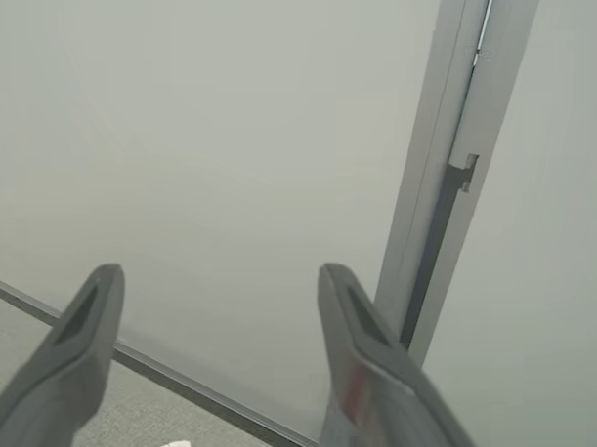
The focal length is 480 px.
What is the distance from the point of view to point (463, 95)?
46.2 cm

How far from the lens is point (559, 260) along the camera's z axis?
0.46 m

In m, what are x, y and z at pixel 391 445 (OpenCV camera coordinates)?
(0.013, 0.032, 0.072)

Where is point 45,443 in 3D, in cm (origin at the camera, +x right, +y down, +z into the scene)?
(-3.5, 3.1, 6.1)

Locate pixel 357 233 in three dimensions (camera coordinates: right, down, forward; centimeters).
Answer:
(6.1, 1.1, 54.2)

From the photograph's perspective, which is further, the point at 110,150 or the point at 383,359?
the point at 110,150

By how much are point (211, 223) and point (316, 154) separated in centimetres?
17.8

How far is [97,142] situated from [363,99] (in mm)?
399

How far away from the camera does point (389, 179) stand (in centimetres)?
50.7

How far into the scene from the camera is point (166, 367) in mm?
773

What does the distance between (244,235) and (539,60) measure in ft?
1.15

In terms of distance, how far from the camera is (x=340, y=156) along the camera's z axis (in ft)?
1.71

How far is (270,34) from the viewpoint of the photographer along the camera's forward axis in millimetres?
507

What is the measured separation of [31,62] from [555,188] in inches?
27.25

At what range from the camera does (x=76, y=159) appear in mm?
704

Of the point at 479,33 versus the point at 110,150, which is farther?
the point at 110,150

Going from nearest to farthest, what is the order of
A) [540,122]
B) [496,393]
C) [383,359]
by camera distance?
[383,359]
[540,122]
[496,393]

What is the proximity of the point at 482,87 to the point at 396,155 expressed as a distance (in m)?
0.09

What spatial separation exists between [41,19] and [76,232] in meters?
0.33

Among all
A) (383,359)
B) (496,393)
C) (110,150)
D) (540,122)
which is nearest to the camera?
(383,359)

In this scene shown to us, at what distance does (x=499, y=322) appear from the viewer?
506 mm

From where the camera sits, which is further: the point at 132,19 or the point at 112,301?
the point at 132,19

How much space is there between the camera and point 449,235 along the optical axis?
50.2cm
